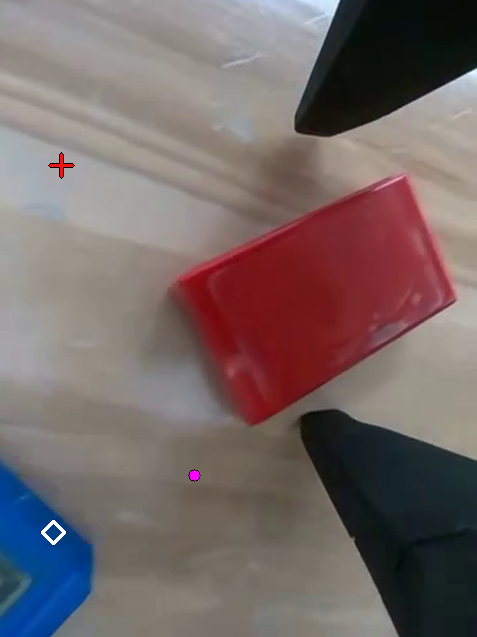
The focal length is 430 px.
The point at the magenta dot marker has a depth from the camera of 10 cm.
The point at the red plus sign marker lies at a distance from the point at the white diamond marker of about 7 cm.
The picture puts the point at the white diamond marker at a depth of 7 cm.
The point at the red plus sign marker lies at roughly 9 cm from the camera.
